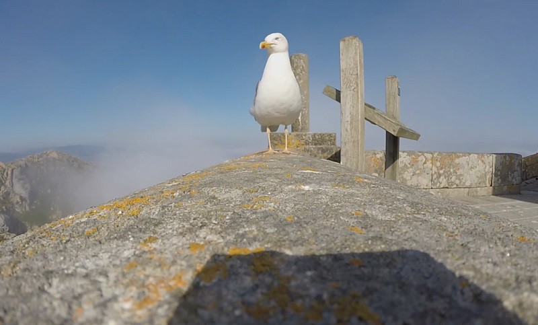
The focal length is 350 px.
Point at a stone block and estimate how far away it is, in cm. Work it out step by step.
Position in the image: (460, 170)
Edges: (432, 170), (491, 169)
Span in the image = sqrt((491 - 432)**2 + (170 - 169)**2) = 59 px
Actual span ~ 75.9 cm
Distance = focal length * actual span / span in the image = 350 * 75.9 / 59 = 450.3 cm
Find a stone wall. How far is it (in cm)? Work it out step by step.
Position in the image: (454, 172)
Edges: (366, 165), (520, 176)
Span in the image = sqrt((520 - 366)**2 + (176 - 165)**2) = 154 px
Actual span ~ 198.8 cm
Distance = focal length * actual span / span in the image = 350 * 198.8 / 154 = 451.8 cm
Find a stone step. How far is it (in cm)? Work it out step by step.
Position in the image: (303, 139)
Edges: (271, 139), (335, 138)
Span in the image = sqrt((335 - 271)**2 + (139 - 138)**2) = 64 px
Actual span ~ 68.7 cm
Distance = focal length * actual span / span in the image = 350 * 68.7 / 64 = 375.7 cm
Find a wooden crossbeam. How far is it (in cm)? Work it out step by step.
Position in the image: (378, 118)
Edges: (323, 89), (417, 139)
Span in the image = sqrt((417 - 323)**2 + (139 - 89)**2) = 106 px
Actual span ~ 96.8 cm
Distance = focal length * actual span / span in the image = 350 * 96.8 / 106 = 319.6 cm
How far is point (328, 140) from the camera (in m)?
3.730
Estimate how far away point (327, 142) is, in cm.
373.2
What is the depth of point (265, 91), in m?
2.948
